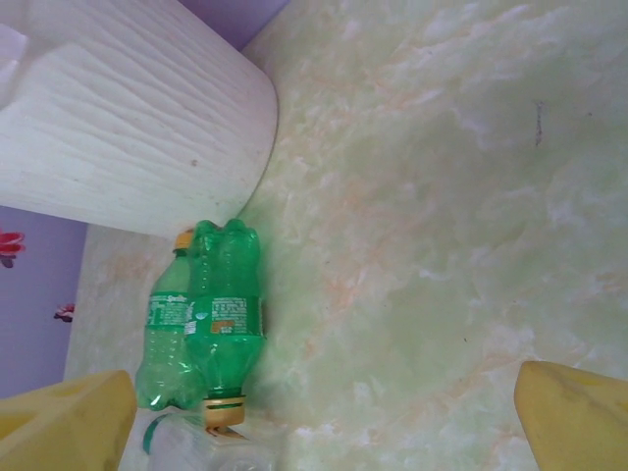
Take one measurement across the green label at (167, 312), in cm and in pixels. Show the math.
True size ≈ 3.0 cm
Edge pixels: (167, 291), (167, 326)
Size in the image = 326 − 291 = 35 px
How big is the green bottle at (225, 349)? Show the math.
True size ≈ 15.5 cm
Edge pixels: (219, 228), (229, 424)
Size in the image = √((229 − 219)² + (424 − 228)²) = 196 px
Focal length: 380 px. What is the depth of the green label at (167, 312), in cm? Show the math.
Depth = focal length × true size ÷ size in the image = 380 × 3.0 ÷ 35 = 32.6 cm
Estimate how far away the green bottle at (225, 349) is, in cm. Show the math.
Depth = focal length × true size ÷ size in the image = 380 × 15.5 ÷ 196 = 30.1 cm
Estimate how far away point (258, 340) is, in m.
0.304
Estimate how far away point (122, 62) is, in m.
0.267
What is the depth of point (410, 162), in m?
0.269
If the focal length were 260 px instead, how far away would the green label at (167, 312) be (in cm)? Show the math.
Depth = focal length × true size ÷ size in the image = 260 × 3.0 ÷ 35 = 22.3 cm
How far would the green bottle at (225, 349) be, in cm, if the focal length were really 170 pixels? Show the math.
Depth = focal length × true size ÷ size in the image = 170 × 15.5 ÷ 196 = 13.4 cm
